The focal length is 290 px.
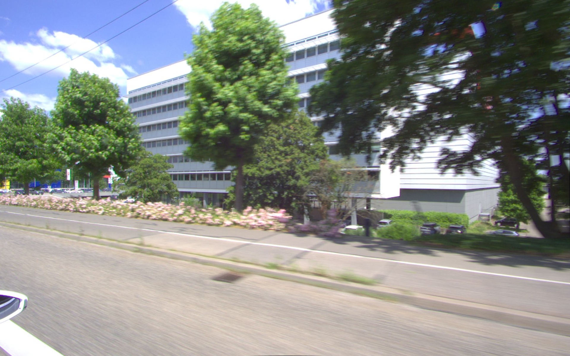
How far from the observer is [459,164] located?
12.4m

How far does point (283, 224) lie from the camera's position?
9.06 metres

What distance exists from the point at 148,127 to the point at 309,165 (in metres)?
51.4

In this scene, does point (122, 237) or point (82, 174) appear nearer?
point (122, 237)

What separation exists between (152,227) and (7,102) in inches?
884

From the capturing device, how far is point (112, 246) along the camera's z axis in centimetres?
751

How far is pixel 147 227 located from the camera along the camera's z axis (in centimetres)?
991

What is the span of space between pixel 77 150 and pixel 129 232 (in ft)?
31.7

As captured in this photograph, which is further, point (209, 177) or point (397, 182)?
point (209, 177)

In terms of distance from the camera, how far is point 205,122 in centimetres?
985

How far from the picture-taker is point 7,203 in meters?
21.7

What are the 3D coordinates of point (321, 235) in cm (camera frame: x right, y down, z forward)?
(100, 139, 813)

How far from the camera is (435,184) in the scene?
4791 cm

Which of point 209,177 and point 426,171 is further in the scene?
point 209,177

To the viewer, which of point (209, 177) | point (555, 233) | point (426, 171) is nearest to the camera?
point (555, 233)

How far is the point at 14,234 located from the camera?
9.45m

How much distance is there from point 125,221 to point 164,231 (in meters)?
3.70

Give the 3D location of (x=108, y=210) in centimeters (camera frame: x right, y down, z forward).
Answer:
(-865, 126, 1426)

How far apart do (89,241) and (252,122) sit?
5.88 meters

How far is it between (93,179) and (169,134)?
148ft

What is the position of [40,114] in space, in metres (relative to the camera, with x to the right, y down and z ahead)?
(-20.41, -5.53, 24.29)

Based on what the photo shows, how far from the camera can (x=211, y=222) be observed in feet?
33.5

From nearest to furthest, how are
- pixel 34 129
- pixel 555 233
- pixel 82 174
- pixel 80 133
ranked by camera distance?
1. pixel 555 233
2. pixel 80 133
3. pixel 82 174
4. pixel 34 129
